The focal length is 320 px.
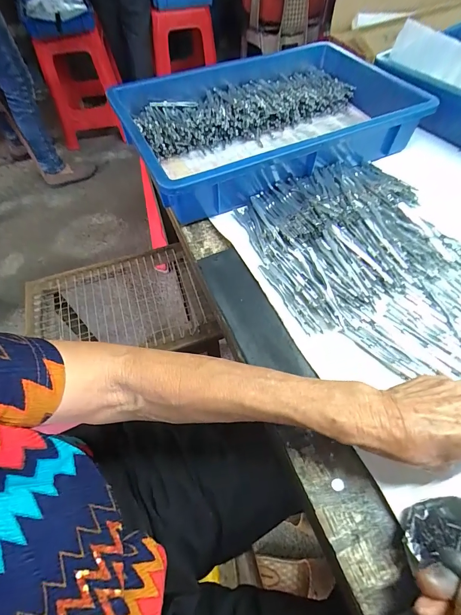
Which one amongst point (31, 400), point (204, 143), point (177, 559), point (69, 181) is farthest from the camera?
point (69, 181)

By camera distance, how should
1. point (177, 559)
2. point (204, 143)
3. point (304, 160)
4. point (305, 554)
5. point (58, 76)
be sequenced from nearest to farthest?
point (177, 559) → point (304, 160) → point (204, 143) → point (305, 554) → point (58, 76)

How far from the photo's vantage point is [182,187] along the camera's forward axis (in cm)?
37.2

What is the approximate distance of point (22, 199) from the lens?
6.171ft

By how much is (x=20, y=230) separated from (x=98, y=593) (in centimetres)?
171.9

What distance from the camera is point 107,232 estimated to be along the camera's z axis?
1457 millimetres

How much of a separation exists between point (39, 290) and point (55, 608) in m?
0.54

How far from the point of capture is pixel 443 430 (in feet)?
0.71

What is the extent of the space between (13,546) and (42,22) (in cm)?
285.4

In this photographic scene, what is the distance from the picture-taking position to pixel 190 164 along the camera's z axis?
528 millimetres

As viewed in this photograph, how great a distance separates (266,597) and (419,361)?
291mm

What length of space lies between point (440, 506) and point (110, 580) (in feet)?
0.81

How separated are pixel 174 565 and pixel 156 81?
674 millimetres

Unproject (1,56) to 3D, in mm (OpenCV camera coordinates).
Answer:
(-1020, -1122, 1428)

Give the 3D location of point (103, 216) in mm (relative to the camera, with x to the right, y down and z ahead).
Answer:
(-642, -461, 1618)

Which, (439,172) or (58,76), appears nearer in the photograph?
(439,172)

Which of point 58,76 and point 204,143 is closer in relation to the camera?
point 204,143

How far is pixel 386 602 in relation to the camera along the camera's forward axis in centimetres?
22.5

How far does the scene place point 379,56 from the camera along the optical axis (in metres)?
0.55

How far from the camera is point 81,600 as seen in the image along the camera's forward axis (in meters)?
0.22

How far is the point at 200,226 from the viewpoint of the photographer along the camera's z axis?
0.44 metres

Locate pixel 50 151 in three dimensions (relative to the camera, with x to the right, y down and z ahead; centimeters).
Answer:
(-98.2, -84.7, 174.1)

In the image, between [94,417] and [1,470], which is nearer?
[1,470]
